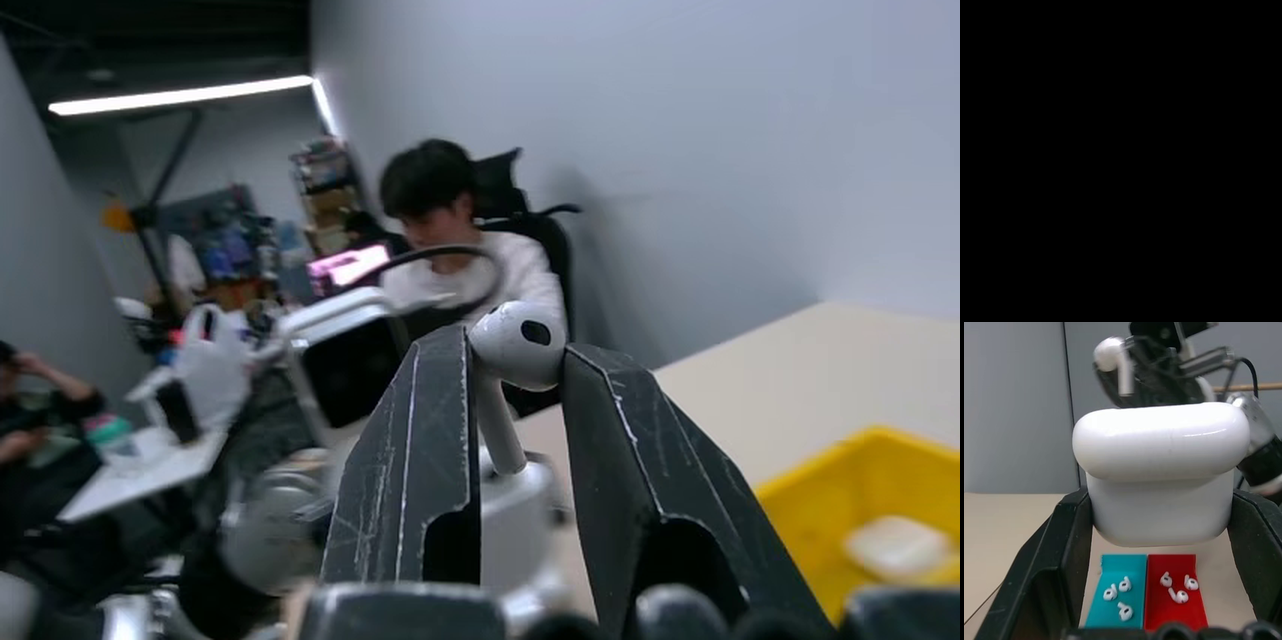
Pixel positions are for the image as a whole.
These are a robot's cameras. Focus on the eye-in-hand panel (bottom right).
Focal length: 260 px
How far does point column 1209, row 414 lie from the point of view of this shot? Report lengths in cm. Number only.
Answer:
7.3
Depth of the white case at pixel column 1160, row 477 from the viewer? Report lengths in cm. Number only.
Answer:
7.8
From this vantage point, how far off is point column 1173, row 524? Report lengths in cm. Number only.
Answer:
8.9
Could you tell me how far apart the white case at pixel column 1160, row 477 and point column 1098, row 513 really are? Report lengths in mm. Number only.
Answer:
27
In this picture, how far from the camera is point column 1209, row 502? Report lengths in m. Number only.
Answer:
0.086
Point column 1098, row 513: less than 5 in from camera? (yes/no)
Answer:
Yes.
